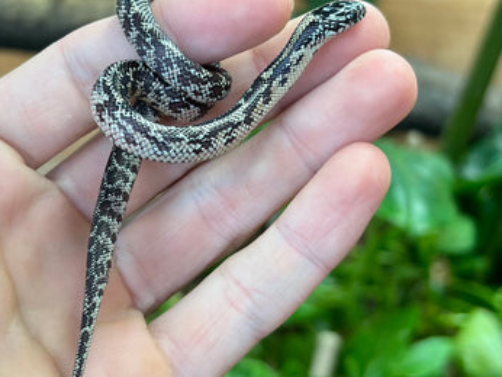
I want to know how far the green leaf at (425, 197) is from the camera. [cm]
~40.2 centimeters.
